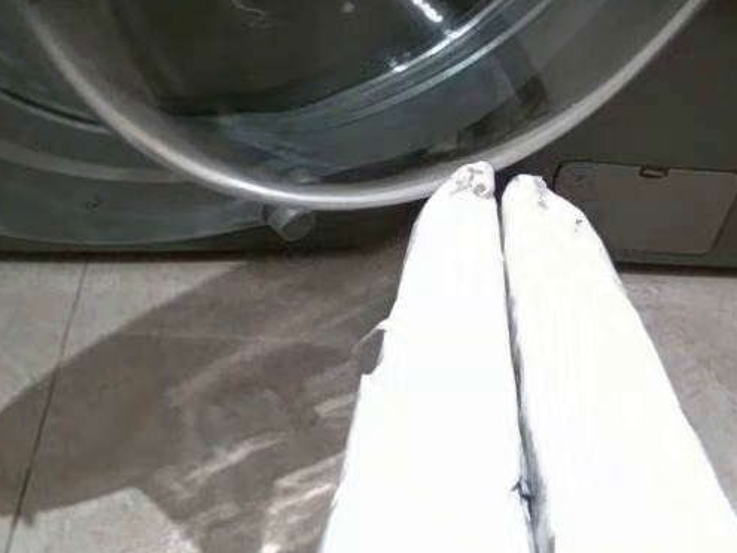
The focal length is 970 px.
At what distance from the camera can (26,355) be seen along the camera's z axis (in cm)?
85.4

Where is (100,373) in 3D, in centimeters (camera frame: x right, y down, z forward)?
(-23.2, 8.2, 84.7)

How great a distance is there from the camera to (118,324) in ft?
2.879

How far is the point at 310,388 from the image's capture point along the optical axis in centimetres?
84.8

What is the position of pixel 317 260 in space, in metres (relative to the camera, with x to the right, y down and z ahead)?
(-0.049, -0.017, 0.931)

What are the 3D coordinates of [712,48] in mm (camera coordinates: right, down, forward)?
(257, -172, 717)

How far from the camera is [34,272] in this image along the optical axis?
906mm

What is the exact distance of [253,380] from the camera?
85.0cm

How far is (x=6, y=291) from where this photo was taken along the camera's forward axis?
2.930ft

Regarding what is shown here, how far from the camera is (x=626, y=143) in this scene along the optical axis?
798mm

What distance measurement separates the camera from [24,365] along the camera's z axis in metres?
0.848

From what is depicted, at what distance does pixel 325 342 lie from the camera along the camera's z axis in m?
0.875
